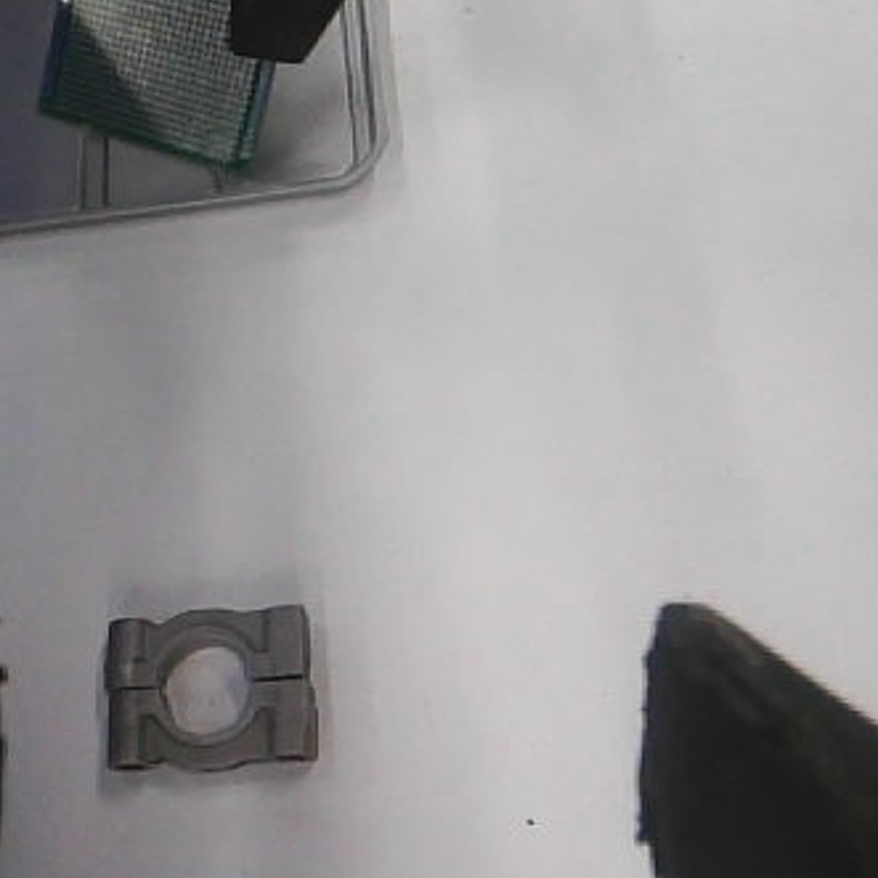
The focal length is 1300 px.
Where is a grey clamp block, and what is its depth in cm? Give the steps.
Pixel: (277, 728)
Edge pixels: (109, 696), (311, 684)
Size in the image = √((311 - 109)² + (696 - 684)²) = 202 px
True size ≈ 5.1 cm
Depth = focal length × true size / size in the image = 1300 × 5.1 / 202 = 32.8 cm
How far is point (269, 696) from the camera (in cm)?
32.6
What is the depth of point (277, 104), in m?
0.42
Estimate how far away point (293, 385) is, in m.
0.38
